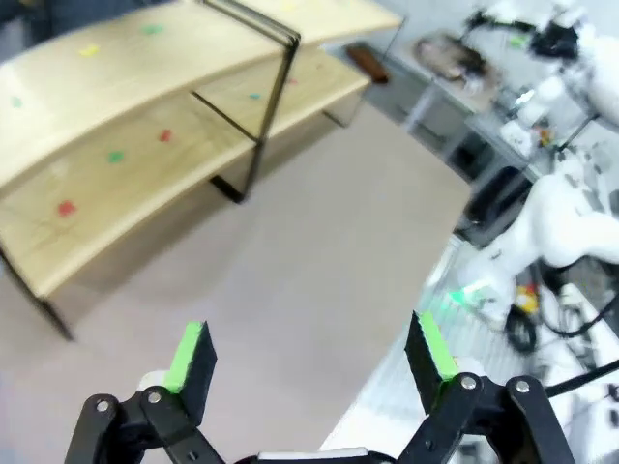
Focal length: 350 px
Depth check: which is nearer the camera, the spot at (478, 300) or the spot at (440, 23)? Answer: spot at (478, 300)
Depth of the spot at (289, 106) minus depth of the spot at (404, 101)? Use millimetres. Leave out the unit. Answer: -2378
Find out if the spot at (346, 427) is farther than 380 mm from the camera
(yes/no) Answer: Yes.
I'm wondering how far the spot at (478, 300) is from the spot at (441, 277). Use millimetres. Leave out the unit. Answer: 126
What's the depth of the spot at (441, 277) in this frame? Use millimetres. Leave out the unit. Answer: 951
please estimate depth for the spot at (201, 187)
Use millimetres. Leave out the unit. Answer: 664
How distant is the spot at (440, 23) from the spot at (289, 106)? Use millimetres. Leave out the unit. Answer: 2997
